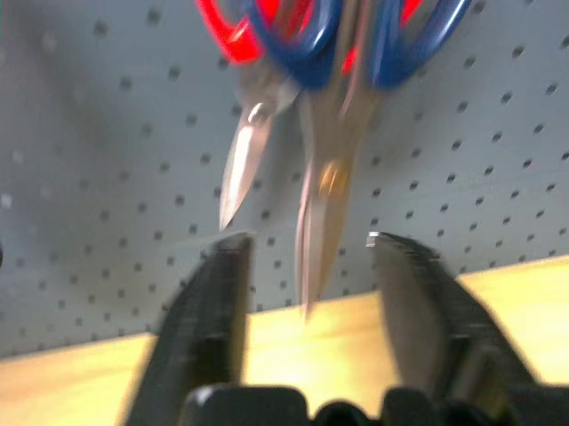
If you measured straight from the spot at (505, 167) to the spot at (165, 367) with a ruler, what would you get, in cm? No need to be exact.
23 centimeters.

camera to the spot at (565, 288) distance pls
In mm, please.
265 millimeters.

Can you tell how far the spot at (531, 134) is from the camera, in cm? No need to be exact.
21 centimeters.

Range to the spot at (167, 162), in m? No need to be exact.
0.20 meters.

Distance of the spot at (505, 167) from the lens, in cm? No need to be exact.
22 centimeters.

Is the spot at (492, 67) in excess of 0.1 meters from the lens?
Yep.

